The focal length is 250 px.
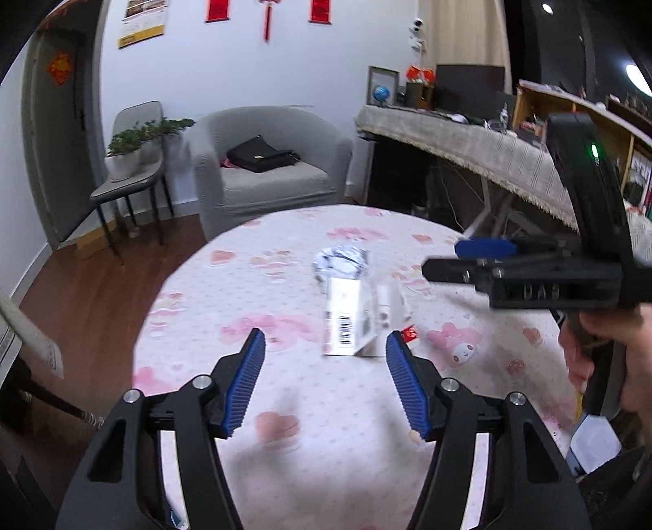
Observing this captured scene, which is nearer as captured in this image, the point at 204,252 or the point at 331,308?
the point at 331,308

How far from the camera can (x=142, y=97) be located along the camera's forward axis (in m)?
0.918

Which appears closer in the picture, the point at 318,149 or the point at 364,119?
the point at 318,149

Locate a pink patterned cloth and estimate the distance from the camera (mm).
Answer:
(285, 400), 164 mm

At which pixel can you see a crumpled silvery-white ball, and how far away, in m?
(342, 261), 0.245 m

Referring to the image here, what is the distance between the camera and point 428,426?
6.2cm

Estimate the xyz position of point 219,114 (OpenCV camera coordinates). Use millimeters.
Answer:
(-574, -852, 1089)

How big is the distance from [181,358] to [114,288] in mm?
1183

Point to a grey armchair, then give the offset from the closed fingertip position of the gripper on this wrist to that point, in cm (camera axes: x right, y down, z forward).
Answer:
(268,163), offset (-26.3, -54.1, 95.9)

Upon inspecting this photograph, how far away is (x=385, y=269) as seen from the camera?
291 mm

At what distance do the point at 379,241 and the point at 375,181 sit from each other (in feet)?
4.251

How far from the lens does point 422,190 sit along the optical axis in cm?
162.8

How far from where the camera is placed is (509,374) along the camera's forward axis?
6.87 inches

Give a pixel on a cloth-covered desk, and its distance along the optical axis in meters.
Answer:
(469,139), 0.768 meters

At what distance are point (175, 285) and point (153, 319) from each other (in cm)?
5.3

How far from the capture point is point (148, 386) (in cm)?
15.2

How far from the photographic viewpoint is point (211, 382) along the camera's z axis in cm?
7.4

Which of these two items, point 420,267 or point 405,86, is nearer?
point 420,267

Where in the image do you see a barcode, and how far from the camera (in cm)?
(346,322), 21.6 cm

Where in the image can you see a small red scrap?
(409,335)

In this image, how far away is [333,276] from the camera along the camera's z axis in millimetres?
240

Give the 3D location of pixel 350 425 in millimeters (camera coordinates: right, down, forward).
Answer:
(18, 108, 151)

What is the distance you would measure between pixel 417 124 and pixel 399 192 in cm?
59.9
